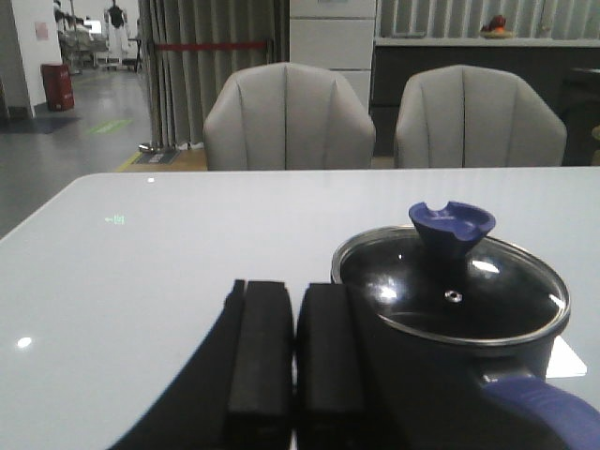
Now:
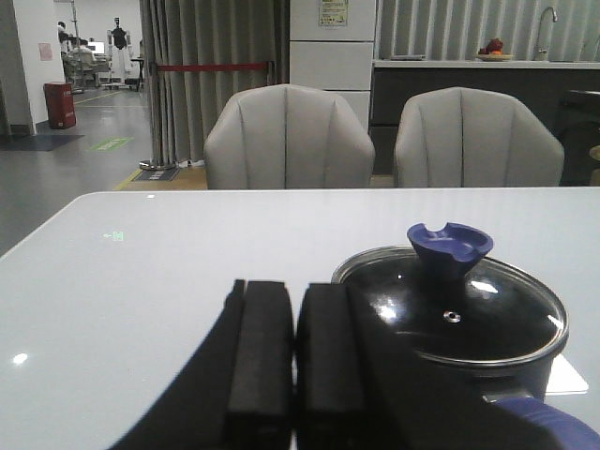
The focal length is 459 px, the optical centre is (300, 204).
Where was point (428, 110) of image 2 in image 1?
[430, 89]
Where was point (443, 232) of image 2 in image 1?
[445, 211]
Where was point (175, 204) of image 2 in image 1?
[175, 186]
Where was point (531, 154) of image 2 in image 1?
[533, 133]
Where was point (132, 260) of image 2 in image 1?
[132, 241]
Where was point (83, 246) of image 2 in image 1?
[83, 228]
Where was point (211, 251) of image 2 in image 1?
[211, 233]
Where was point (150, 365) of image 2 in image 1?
[152, 345]
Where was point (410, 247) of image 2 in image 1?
[411, 227]
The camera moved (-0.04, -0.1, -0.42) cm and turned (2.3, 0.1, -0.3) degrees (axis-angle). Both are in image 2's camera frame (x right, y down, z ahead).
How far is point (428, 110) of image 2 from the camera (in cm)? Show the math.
Match in image 1: (430, 89)
Lens distortion: small
Without the rotation = (430, 89) rotated by (-2.3, -0.1, 0.3) degrees = (428, 109)
Parallax in y = 109 - 110 = -1 px, too small to triangulate
Estimated depth ≈ 137.8 cm
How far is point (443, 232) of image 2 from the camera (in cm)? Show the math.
Match in image 1: (445, 211)
Lens distortion: small
Without the rotation = (445, 211) rotated by (-2.3, -0.1, 0.3) degrees = (444, 230)
Parallax in y = 230 - 232 = -2 px, too small to triangulate
Estimated depth ≈ 36.3 cm
